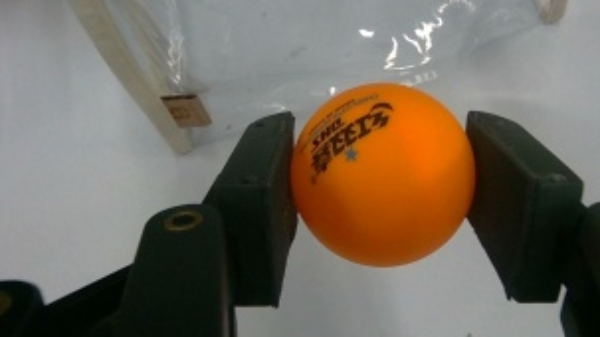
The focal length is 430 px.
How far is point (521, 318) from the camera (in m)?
0.226
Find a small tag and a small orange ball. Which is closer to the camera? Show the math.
Small tag: pixel (185, 106), depth ≈ 21.7 cm
Small orange ball: pixel (383, 169), depth ≈ 8.7 cm
Comparison: 8.7 < 21.7
Closer: small orange ball
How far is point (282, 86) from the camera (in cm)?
26.8
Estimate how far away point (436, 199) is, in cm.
8.8
